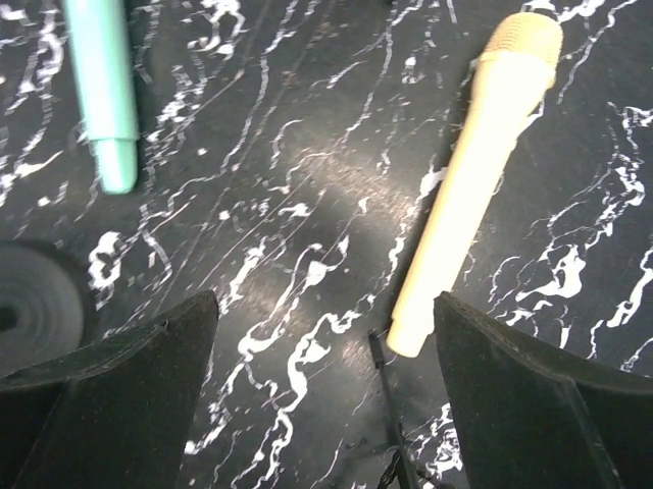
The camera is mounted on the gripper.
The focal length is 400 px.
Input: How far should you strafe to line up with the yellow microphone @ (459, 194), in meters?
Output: Right by 0.088 meters
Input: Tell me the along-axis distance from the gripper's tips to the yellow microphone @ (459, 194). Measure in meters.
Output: About 0.116 meters
